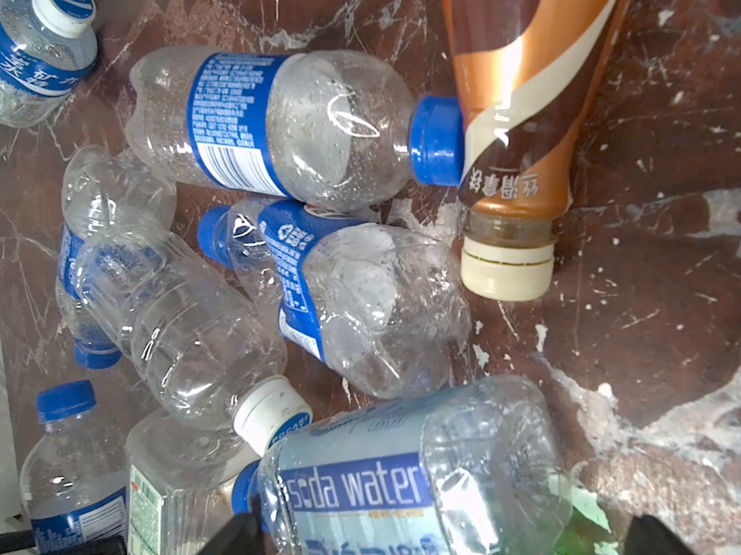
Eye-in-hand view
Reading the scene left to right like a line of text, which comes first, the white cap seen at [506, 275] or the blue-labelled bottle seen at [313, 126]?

The blue-labelled bottle.

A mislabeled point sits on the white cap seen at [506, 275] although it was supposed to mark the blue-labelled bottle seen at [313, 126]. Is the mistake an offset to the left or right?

Right.

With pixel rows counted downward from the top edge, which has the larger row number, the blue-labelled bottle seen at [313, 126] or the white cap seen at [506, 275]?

The white cap.

